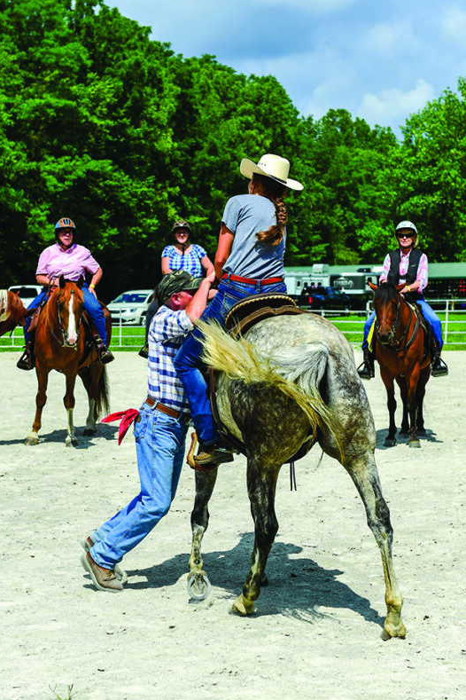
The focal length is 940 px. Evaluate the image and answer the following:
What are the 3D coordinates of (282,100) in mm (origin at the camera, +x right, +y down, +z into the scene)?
(3307, -16734, 62527)

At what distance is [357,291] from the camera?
61.2 metres

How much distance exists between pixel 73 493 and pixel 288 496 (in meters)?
2.14

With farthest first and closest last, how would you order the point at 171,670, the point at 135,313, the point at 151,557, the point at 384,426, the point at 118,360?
the point at 135,313 > the point at 118,360 > the point at 384,426 > the point at 151,557 > the point at 171,670

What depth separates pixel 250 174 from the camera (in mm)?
6372

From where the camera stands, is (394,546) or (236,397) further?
(394,546)

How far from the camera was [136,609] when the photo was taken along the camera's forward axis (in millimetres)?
6043

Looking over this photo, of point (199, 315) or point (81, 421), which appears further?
point (81, 421)

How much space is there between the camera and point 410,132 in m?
62.9

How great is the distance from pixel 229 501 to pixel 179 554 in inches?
70.5

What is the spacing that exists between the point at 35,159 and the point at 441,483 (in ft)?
122

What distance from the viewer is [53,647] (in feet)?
17.5

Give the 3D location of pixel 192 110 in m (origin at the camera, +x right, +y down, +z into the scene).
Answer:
(-2.31, -13.74, 53.35)

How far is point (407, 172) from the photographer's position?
198 ft

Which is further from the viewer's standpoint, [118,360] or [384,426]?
[118,360]

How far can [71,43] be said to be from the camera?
43.5m

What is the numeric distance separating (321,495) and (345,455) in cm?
385

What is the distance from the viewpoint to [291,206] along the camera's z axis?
207 feet

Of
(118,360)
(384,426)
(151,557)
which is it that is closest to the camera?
(151,557)

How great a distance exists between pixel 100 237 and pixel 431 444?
34.6 metres

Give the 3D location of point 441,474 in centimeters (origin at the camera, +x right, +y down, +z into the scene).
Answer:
(226, 134, 1020)

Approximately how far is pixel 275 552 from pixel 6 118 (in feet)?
107

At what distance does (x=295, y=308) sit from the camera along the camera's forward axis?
6.12 meters
